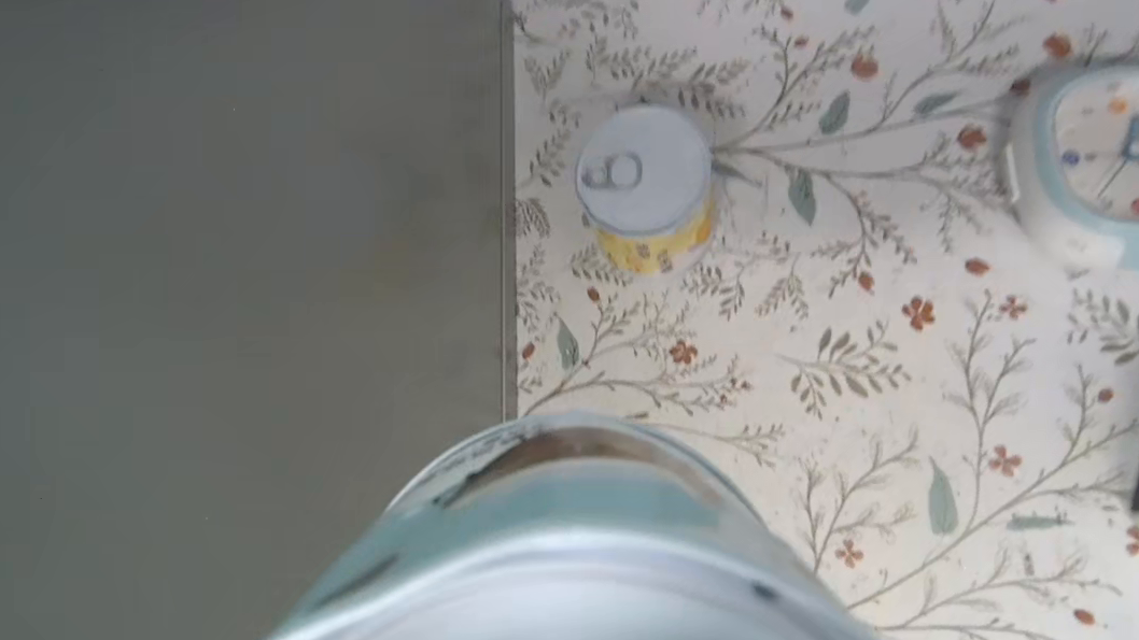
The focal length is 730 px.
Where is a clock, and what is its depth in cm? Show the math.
Pixel: (1122, 153)
Opposite edges: (1117, 65), (1132, 268)
Apparent size = √((1132 − 1117)² + (268 − 65)²) = 204 px
True size ≈ 10.3 cm
Distance = focal length × true size ÷ apparent size = 730 × 10.3 ÷ 204 = 36.9 cm
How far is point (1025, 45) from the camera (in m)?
0.429
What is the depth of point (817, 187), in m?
0.430
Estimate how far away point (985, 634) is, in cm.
33.7
